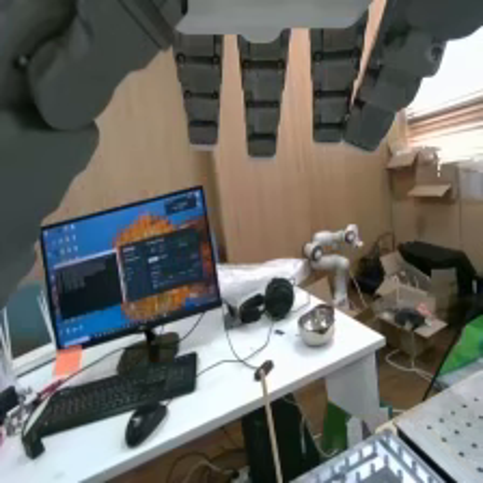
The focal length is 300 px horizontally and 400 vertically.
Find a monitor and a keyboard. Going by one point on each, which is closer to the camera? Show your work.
Monitor: pixel (149, 264), depth ~ 100.2 cm
Keyboard: pixel (74, 406), depth ~ 82.0 cm
Compare the depths: 82.0 < 100.2
Answer: keyboard
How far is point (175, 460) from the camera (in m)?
1.680
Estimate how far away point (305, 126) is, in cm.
287.5
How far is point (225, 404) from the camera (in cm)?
72.2
